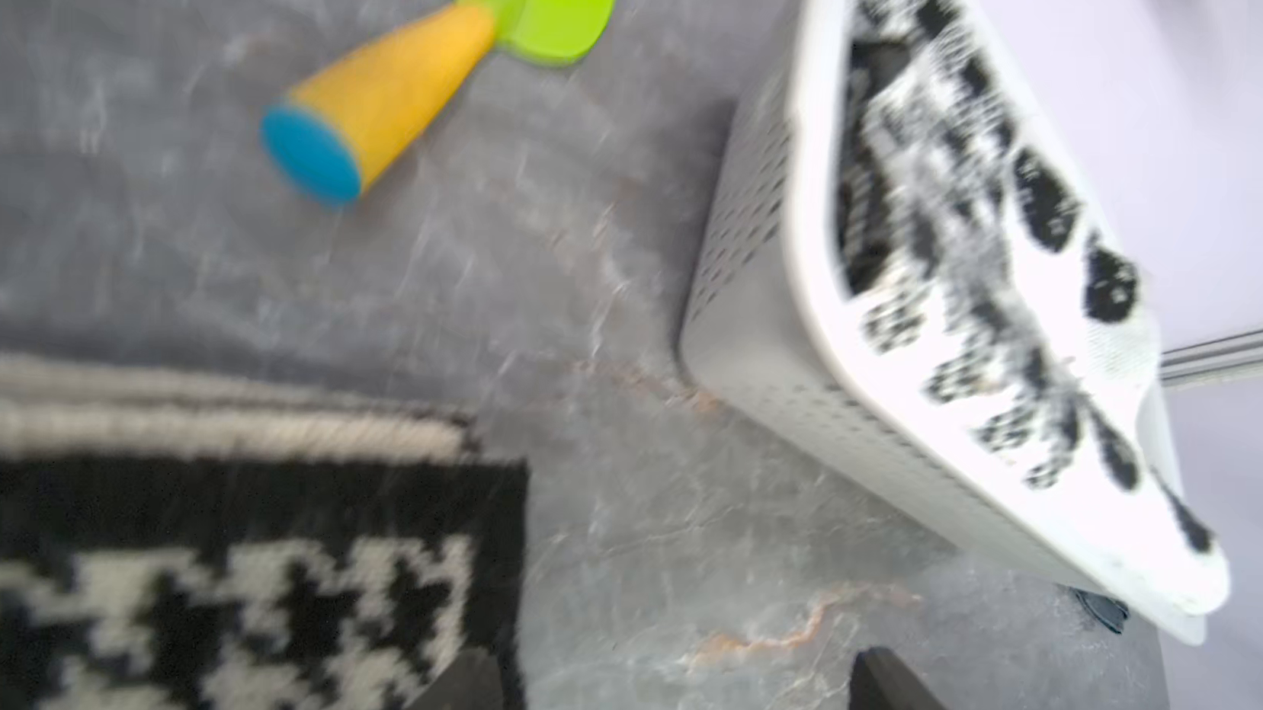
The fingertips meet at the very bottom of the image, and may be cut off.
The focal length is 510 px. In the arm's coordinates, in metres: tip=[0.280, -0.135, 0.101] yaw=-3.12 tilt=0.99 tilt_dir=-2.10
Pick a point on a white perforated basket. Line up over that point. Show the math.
White perforated basket: pixel (775, 348)
Spot straight below the gripper: (493, 633)
Offset right in the image ≈ 0.053 m
Offset up in the image ≈ 0.079 m
Image right, in the arm's axes = (cos(yaw), sin(yaw)) = (cos(-3.12), sin(-3.12)) = (-1.000, -0.022)
Image up, in the arm's axes = (-sin(yaw), cos(yaw)) = (0.022, -1.000)
Move = offset right × image right + offset up × image up = 0.053 × (-1.000, -0.022) + 0.079 × (0.022, -1.000) = (-0.051, -0.080) m
Goal = tip + move = (0.280, -0.135) + (-0.051, -0.080) = (0.229, -0.215) m
Distance to move = √((-0.051)² + (-0.080)²) = 0.095 m
Lined up before the move (within 0.02 m)? 0.095 ≥ 0.02, so no
